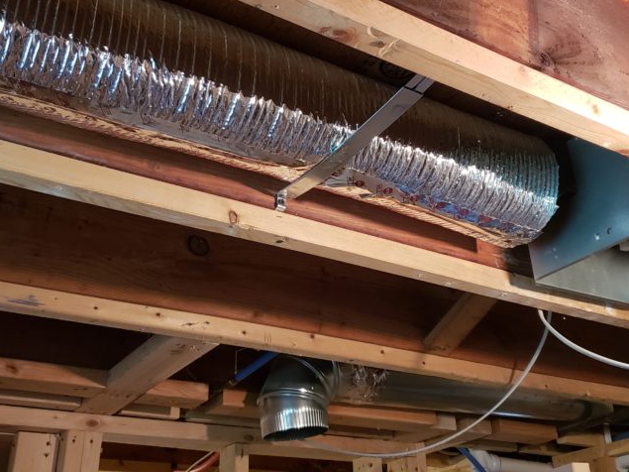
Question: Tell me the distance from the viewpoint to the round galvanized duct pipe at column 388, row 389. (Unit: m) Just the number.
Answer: 2.81

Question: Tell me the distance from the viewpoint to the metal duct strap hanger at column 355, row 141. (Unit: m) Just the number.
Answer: 1.92

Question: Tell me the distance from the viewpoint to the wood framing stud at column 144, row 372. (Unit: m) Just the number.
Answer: 2.48

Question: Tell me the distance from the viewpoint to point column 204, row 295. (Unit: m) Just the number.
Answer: 2.32

